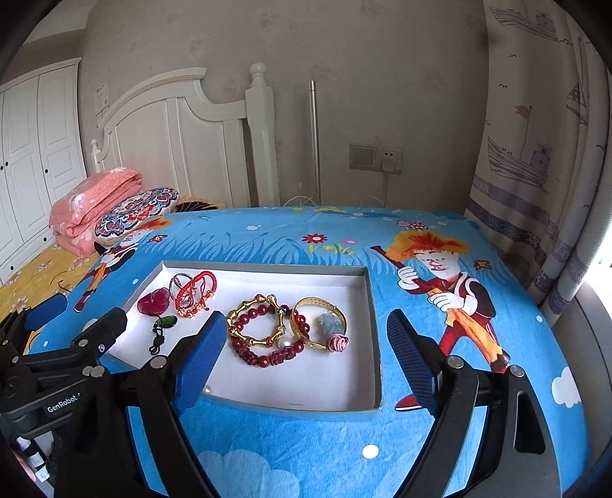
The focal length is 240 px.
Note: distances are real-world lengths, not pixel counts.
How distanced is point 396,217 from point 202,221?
1.347 ft

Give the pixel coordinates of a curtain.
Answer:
(534,153)

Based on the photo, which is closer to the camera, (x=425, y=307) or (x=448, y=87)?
(x=425, y=307)

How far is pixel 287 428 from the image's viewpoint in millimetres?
152

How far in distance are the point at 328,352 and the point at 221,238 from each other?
0.304m

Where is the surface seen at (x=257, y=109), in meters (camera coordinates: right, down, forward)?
(-0.165, -0.478, 0.670)

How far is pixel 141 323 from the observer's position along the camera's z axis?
0.239 metres

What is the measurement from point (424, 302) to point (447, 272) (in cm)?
8.4

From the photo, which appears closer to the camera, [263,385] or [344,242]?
[263,385]

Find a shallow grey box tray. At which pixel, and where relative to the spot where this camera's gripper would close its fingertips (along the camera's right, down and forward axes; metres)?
(267, 267), offset (-0.050, -0.019, 0.160)

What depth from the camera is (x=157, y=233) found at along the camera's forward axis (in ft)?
1.449

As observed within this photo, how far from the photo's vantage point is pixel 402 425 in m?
0.144

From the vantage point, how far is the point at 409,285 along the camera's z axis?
291mm

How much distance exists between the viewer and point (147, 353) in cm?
20.5

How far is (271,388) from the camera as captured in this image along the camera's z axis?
0.182 meters

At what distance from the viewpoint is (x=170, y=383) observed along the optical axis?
0.062 metres

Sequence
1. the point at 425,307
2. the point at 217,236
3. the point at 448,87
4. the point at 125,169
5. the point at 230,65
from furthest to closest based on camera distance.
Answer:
the point at 125,169
the point at 230,65
the point at 448,87
the point at 217,236
the point at 425,307

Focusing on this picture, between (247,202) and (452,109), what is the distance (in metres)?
0.826

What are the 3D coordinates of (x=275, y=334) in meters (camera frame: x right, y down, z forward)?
(-0.032, 0.081, 0.225)

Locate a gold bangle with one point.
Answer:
[321,322]
